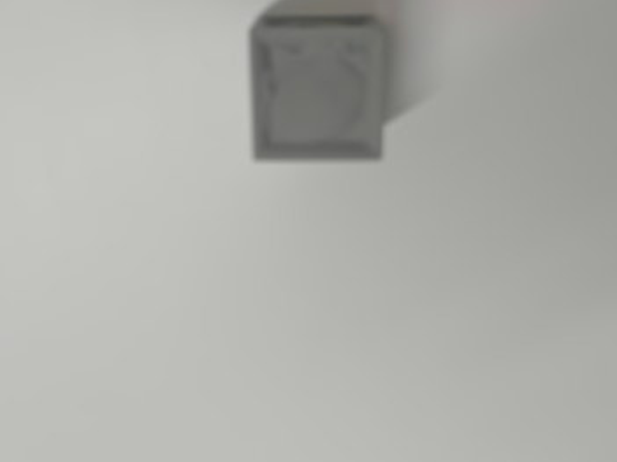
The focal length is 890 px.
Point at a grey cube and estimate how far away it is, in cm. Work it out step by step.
Pixel: (320, 74)
Opposite edges: (252, 87), (385, 87)
Apparent size = 385 - 252 = 133 px
Actual size ~ 5.4 cm
Depth = focal length * actual size / apparent size = 890 * 5.4 / 133 = 36.1 cm
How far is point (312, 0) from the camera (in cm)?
39.9
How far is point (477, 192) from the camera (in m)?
0.424
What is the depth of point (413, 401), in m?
0.458
